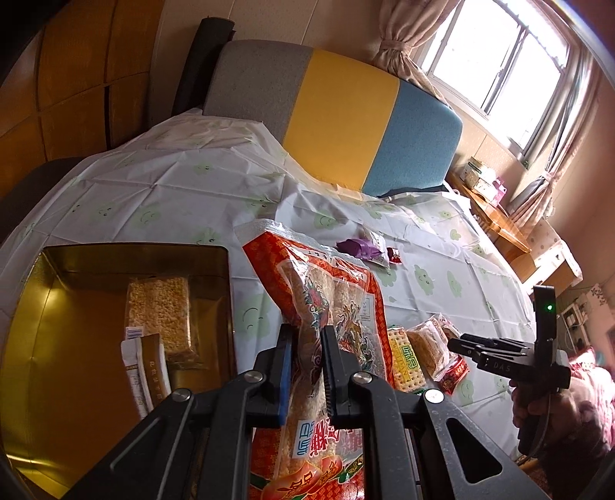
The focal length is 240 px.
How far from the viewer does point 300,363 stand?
0.351ft

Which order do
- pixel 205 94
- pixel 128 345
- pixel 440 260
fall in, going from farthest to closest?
1. pixel 205 94
2. pixel 440 260
3. pixel 128 345

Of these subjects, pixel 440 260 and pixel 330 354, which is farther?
pixel 440 260

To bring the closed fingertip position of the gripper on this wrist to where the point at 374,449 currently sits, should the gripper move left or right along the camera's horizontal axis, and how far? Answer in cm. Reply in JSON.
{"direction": "right", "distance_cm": 1.9}

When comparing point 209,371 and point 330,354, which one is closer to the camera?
point 330,354

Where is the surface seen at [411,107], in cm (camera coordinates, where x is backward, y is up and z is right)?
(-74.1, 67.1, 44.1)

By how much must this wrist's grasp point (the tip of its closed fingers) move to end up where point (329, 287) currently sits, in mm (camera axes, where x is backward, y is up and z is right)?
(-8, 23, 15)

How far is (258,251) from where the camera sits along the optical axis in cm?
12.8

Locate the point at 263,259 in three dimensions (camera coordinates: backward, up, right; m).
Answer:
(-0.126, 0.005, -0.023)

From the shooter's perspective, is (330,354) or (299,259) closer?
(330,354)

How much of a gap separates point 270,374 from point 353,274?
0.10m

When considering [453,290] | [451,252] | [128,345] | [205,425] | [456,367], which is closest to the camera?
[205,425]

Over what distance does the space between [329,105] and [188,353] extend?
935 mm

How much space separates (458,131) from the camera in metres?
0.79

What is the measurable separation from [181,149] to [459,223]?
3.173 ft

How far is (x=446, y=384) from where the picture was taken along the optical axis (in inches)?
10.20

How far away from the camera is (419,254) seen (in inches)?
17.81

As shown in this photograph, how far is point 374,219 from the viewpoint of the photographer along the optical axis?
1.562 feet

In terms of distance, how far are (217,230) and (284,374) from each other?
0.948ft

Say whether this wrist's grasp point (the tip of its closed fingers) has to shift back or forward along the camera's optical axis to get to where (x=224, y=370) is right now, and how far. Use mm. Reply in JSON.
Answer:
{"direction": "forward", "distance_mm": 80}

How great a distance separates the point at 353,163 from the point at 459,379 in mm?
879

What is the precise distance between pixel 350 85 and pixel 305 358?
0.98 meters

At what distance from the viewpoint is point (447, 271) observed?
453 millimetres

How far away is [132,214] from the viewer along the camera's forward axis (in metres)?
0.30

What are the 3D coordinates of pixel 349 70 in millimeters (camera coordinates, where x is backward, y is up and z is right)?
(-667, 770, 173)

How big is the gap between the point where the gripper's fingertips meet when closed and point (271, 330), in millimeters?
138

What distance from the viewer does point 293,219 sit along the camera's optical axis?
0.39m
